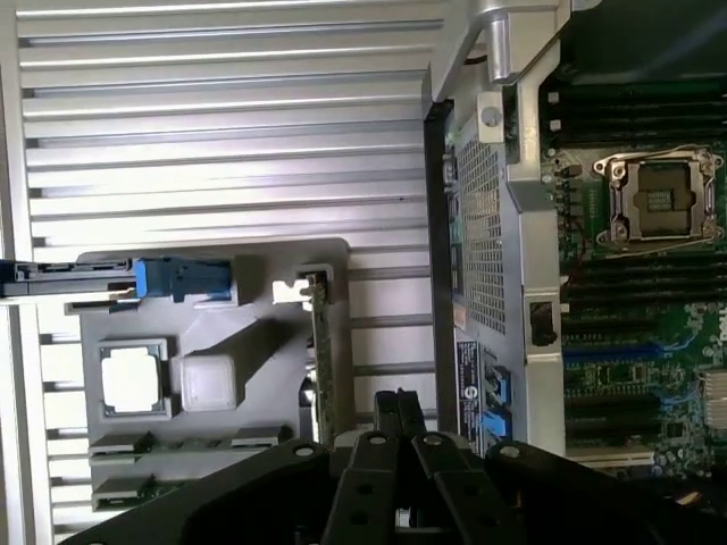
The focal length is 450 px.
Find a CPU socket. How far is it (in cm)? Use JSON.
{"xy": [662, 190], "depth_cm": 34.4}
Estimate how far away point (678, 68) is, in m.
0.324
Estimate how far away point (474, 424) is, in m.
0.351
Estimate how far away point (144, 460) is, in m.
0.359
